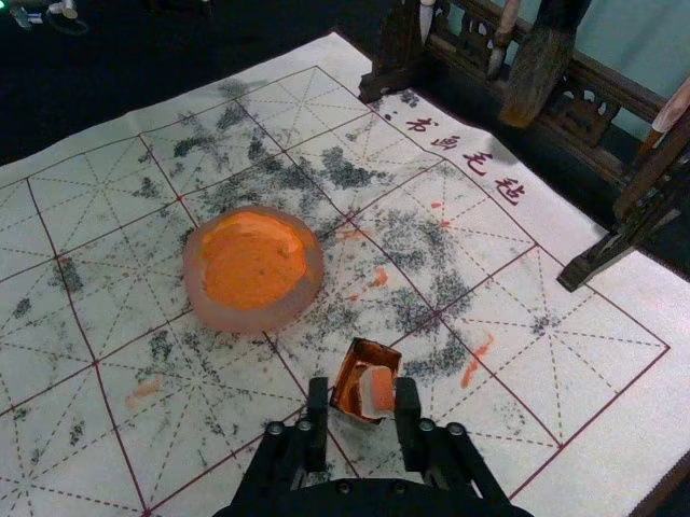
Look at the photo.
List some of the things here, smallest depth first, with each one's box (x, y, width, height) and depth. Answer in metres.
- calligraphy brush: [638, 78, 52, 78], 0.218 m
- calligraphy brush: [499, 0, 92, 128], 0.255 m
- dark wooden brush rack: [360, 0, 330, 291], 0.282 m
- round orange paste dish: [183, 207, 139, 125], 0.286 m
- calligraphy brush: [486, 0, 36, 80], 0.289 m
- white calligraphy felt mat: [0, 34, 690, 483], 0.302 m

